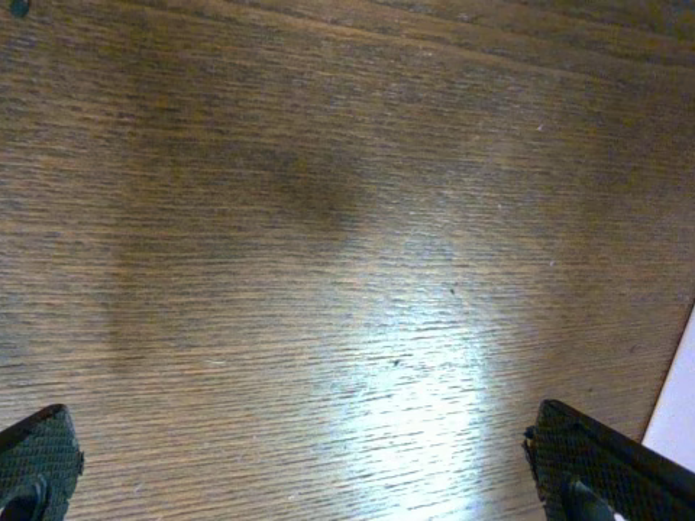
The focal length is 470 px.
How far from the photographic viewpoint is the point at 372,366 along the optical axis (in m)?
0.135

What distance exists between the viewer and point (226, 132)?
0.336ft

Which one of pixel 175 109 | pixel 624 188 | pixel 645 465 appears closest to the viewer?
pixel 645 465

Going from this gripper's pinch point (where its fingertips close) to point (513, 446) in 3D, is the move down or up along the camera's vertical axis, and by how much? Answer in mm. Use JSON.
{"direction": "down", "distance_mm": 30}

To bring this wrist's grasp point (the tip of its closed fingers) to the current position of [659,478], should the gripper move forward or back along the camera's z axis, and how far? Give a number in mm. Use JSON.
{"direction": "back", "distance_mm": 28}

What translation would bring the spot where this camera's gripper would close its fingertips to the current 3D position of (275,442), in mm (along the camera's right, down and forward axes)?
(-11, 17, 36)

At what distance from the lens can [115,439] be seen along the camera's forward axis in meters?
0.113

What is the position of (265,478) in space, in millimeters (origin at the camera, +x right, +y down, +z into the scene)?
(-24, 63, 133)

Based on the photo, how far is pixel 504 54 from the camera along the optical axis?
121 millimetres

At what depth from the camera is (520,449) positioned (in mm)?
167

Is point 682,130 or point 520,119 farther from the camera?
point 682,130

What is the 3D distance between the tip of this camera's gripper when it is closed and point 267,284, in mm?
37

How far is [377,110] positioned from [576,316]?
96 mm

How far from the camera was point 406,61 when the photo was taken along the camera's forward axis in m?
0.113

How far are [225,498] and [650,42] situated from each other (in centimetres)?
17.4

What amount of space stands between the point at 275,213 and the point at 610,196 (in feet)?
0.336

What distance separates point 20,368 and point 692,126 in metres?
0.197

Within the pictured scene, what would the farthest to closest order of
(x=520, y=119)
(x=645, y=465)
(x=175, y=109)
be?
(x=520, y=119) > (x=175, y=109) > (x=645, y=465)

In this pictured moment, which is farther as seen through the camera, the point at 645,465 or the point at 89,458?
the point at 89,458

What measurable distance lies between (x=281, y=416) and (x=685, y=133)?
14.7cm

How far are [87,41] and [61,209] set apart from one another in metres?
0.034

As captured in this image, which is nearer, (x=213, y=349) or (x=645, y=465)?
(x=645, y=465)

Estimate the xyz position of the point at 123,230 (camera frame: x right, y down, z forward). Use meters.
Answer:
(-0.050, -0.007, 0.100)

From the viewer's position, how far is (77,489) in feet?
0.374

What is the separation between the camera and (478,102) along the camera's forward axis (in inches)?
4.82

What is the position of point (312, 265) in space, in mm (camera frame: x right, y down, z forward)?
(-9, 1, 119)

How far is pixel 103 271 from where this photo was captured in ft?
0.332
